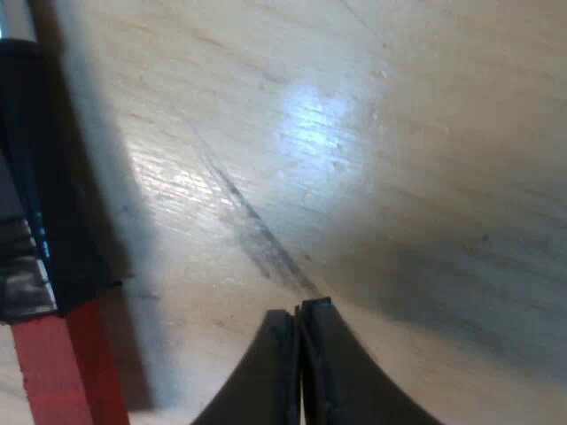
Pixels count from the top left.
| viewer distance to the dark handle at (35, 177) | 5 in |
| viewer distance to the spot at pixel (450, 269) | 6 in |
| viewer distance to the spot at pixel (197, 262) | 6 in |
